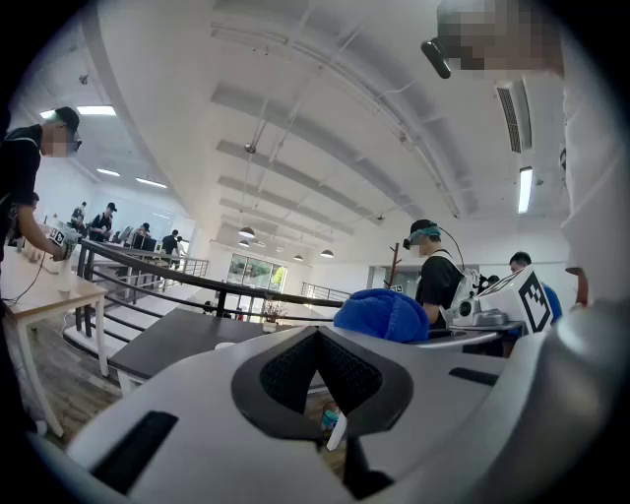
Between the spot at pixel (333,178) and the cloth at (383,316), what's the distance? (Unit: meters) No need to be exact. Number only.
3.9
between the spot at pixel (333,178) and the cloth at (383,316) which is further from camera
spot at pixel (333,178)
From the viewpoint of this shot, is the spot at pixel (443,191) under 1m away? (Y/N)
N.
what is distance of the spot at pixel (300,200) to the camera
(Unit: meters) No need to be exact. Number only.
4.7
How much distance separates the camera from the spot at pixel (241,174)? (Unit: meters) No need to be exact. Number only.
3.8
Length of the straight line joining the spot at pixel (269,205) and the spot at pixel (300,200)? (Unit: meters) No need to be exact. Number only.
1.2
